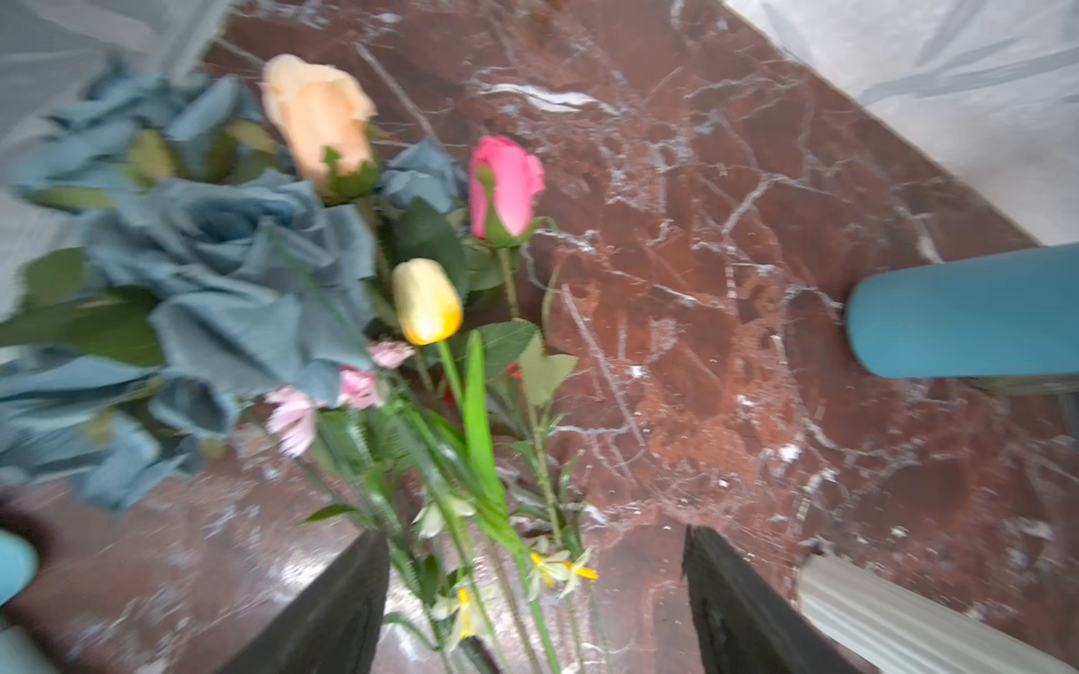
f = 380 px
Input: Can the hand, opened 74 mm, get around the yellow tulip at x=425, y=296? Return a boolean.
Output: true
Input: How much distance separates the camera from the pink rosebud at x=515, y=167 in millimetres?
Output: 218 mm
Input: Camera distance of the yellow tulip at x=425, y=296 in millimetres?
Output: 201 mm
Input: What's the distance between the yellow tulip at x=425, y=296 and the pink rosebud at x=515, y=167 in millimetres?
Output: 87 mm
